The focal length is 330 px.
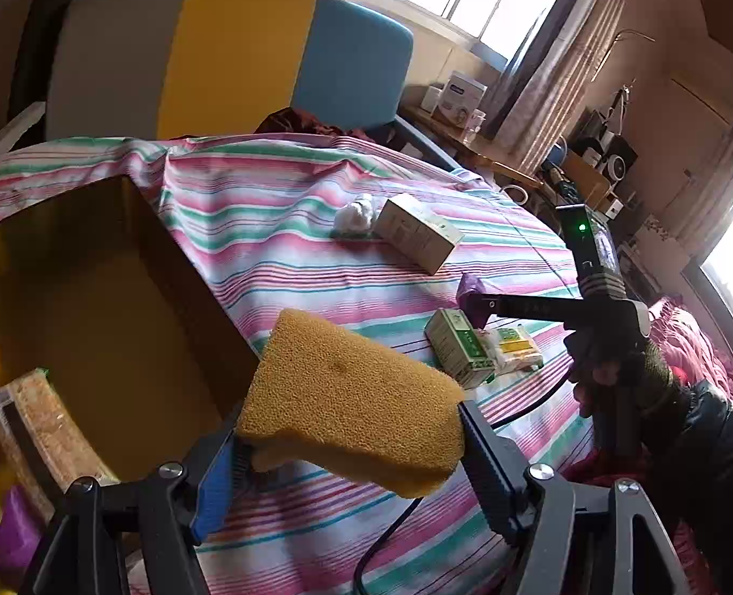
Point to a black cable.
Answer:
(393, 528)

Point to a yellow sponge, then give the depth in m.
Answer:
(352, 402), 0.096 m

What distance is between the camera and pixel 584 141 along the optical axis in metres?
1.81

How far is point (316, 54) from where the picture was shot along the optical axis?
0.74 metres

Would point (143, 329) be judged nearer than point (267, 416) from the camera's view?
No

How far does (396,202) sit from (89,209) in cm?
32.6

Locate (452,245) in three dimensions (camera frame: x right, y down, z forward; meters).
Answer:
(0.096, -0.058, 0.353)

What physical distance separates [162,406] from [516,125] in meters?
1.78

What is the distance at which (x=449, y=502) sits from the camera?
188 millimetres

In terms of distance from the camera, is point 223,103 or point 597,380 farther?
point 223,103

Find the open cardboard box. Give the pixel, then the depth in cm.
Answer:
(95,290), 19.3 cm

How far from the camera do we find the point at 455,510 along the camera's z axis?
0.18 m

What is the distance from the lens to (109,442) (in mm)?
135

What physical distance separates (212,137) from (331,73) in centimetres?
53.9

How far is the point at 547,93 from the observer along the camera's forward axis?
122.6cm

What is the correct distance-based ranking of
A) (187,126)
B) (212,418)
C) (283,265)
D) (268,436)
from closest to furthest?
(268,436) < (212,418) < (283,265) < (187,126)

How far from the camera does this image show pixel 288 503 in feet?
0.50

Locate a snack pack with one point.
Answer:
(36, 424)

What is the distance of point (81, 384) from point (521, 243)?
0.69m

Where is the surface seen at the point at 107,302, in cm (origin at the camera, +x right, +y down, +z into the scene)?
(-19.6, 0.1, 19.3)

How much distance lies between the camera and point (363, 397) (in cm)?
9.8
